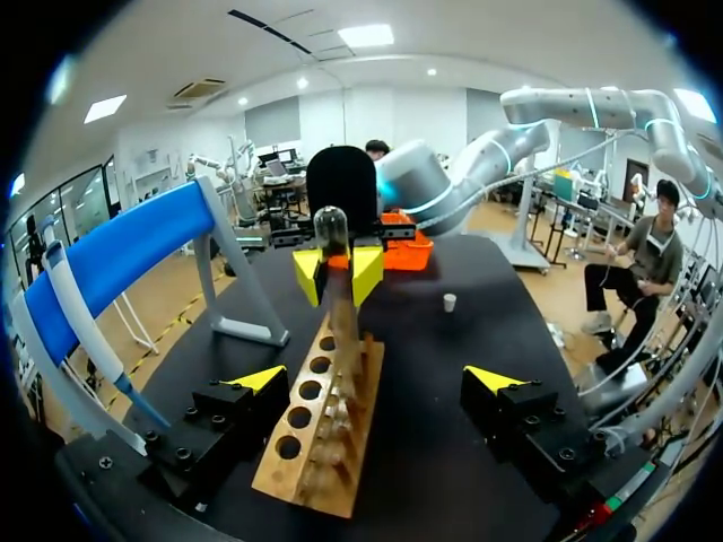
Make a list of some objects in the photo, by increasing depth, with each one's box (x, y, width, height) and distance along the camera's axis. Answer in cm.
- wooden test tube rack: [252, 316, 132, 202], 19.7 cm
- small white cup: [443, 294, 13, 19], 40.4 cm
- orange plastic bin: [382, 211, 52, 60], 51.4 cm

